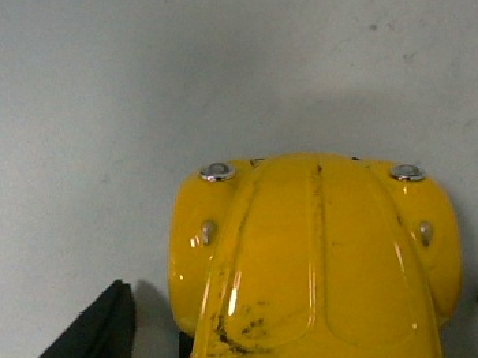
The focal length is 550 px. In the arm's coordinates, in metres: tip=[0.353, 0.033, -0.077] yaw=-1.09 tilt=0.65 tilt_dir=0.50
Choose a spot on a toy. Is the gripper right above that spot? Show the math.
Toy: pixel (314, 265)
Where the gripper would land: (283, 288)
Offset right in the image ≈ 0.003 m
Offset up in the image ≈ 0.005 m
Image right, in the arm's axes = (cos(yaw), sin(yaw)) = (cos(-1.09), sin(-1.09)) = (0.462, -0.887)
Image up, in the arm's axes = (-sin(yaw), cos(yaw)) = (0.887, 0.462)
Move = offset right × image right + offset up × image up = 0.003 × (0.462, -0.887) + 0.005 × (0.887, 0.462) = (0.006, 0.000) m
Goal = tip + move = (0.353, 0.033) + (0.006, 0.000) = (0.359, 0.033) m
Distance to move = √(0.006² + 0.000²) = 0.006 m
Lined up (within 0.02 m)? 0.006 < 0.02, so yes
